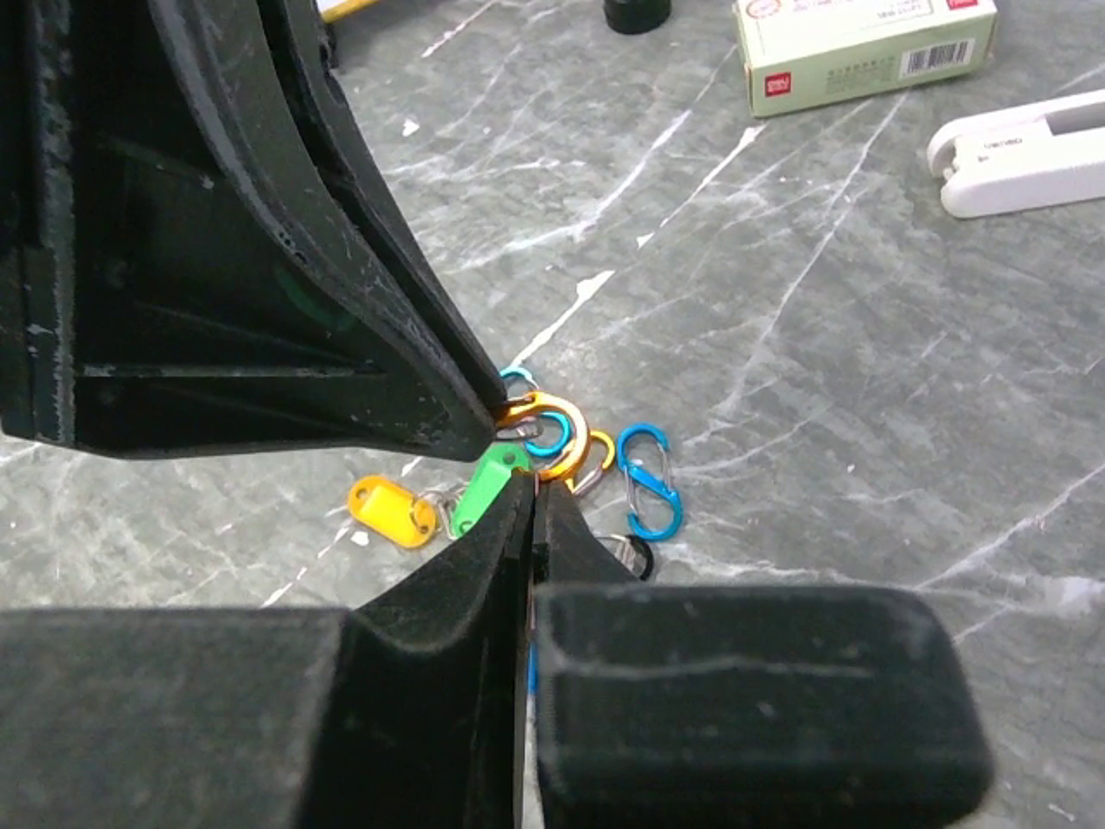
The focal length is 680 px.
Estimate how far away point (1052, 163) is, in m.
0.282
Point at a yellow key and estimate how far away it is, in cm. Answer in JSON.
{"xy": [382, 505], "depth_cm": 31.1}
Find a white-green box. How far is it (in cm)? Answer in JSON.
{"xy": [815, 52], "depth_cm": 32.7}
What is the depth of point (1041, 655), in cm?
23.3
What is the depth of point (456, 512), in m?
0.299
